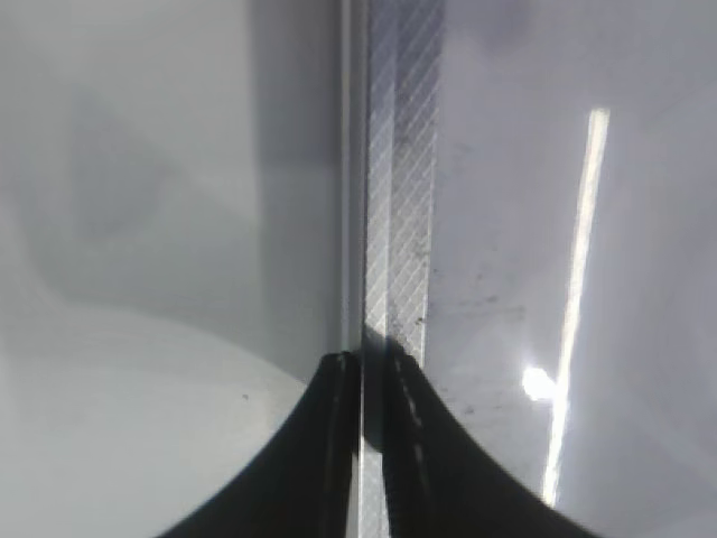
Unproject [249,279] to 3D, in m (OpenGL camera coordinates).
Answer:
(-0.023, -0.006, -0.116)

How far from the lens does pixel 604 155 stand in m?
0.123

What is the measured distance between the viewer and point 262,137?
0.108 metres

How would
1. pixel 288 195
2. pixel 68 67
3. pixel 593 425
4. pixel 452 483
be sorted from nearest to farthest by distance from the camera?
pixel 452 483 < pixel 68 67 < pixel 288 195 < pixel 593 425

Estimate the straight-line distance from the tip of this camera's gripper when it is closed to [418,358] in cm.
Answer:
1.6

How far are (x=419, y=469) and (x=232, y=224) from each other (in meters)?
0.060

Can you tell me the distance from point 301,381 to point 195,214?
47 millimetres

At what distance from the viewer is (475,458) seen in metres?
0.078

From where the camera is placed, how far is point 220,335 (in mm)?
118

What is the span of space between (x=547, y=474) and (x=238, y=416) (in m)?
0.087

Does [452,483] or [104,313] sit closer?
[452,483]

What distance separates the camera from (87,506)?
120 millimetres

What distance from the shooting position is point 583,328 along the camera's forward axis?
13.9 centimetres

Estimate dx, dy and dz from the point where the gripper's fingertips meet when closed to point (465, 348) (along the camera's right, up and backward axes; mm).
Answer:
(22, 13, -9)

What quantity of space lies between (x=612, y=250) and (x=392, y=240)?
0.189 ft

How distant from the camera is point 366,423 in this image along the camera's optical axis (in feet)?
0.412

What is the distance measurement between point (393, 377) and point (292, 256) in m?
0.034

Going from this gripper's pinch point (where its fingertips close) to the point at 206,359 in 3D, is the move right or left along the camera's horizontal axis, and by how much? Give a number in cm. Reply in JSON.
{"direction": "left", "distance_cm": 3.5}

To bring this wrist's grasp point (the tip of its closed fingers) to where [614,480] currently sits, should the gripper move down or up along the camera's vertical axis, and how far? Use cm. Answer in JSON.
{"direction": "down", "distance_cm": 3.2}

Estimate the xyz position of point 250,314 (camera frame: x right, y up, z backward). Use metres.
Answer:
(-0.023, -0.014, -0.119)

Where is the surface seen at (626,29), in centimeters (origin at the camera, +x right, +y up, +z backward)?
(5.5, 4.6, -11.5)

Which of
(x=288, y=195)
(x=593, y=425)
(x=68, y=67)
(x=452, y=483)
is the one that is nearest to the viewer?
(x=452, y=483)

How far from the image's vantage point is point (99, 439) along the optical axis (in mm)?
116

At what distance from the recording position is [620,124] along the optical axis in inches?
4.81

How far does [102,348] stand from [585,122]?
11.0 centimetres

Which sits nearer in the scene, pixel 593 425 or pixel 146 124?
pixel 146 124

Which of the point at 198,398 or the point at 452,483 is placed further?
the point at 198,398
